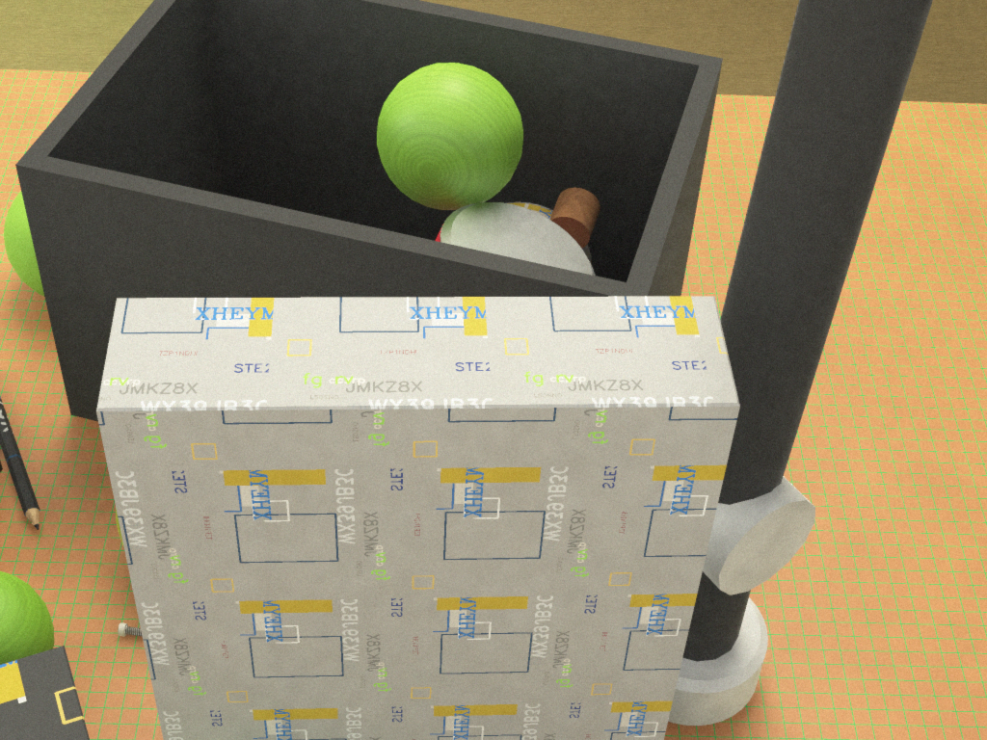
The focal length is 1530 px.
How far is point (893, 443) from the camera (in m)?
0.842
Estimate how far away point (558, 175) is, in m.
0.868
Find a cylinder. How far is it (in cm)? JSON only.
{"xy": [576, 214], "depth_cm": 82.3}
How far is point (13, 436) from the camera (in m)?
0.812
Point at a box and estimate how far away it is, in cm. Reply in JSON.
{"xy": [415, 510], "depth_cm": 51.7}
